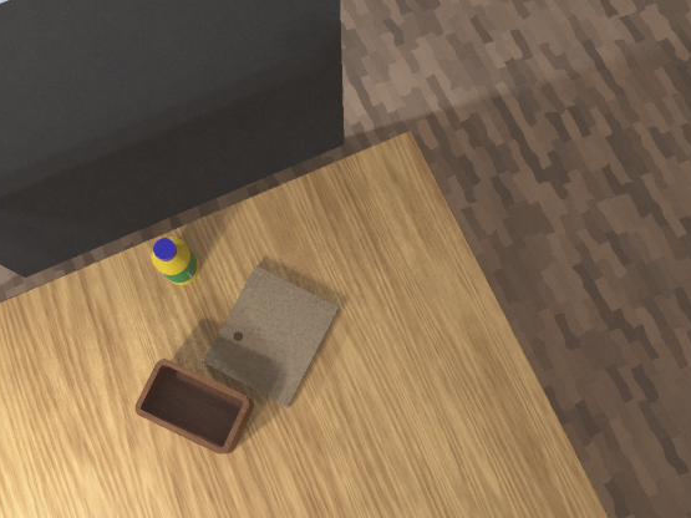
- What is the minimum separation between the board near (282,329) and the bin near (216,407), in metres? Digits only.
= 0.012
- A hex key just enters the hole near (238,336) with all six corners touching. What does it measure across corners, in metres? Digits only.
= 0.014
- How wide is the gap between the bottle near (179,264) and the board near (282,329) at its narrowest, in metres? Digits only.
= 0.074
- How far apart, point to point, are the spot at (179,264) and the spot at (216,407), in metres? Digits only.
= 0.209
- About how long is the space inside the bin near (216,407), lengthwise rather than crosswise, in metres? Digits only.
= 0.126
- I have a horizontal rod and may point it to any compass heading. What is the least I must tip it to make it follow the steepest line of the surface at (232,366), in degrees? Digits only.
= 0
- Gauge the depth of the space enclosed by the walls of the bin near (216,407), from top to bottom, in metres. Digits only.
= 0.048
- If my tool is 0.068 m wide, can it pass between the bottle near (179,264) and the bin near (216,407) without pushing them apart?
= Yes
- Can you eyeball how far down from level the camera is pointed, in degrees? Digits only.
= 76
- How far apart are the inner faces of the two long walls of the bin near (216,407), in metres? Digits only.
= 0.067
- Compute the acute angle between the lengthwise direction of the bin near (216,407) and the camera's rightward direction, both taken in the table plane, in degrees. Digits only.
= 24
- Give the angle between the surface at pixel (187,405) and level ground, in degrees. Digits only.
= 0
